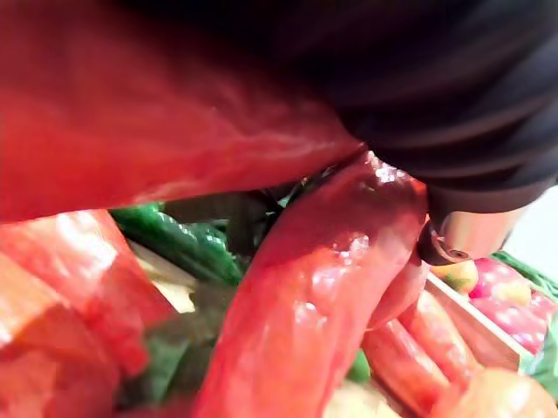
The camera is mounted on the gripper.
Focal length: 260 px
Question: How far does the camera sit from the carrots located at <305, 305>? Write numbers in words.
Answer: six centimetres

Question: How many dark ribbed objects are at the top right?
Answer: There is one dark ribbed object at the top right.

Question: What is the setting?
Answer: It looks like a display of colourful produce, real or imitation.

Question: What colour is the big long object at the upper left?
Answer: Red

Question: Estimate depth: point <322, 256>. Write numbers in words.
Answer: seven centimetres

